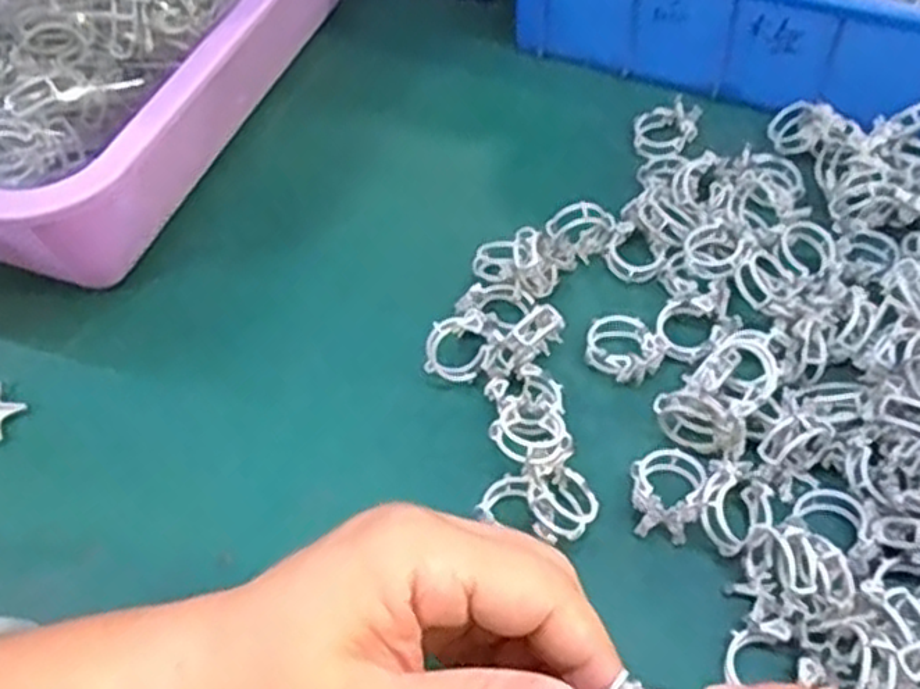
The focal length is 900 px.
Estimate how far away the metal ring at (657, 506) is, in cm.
31.6
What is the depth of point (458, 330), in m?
0.342
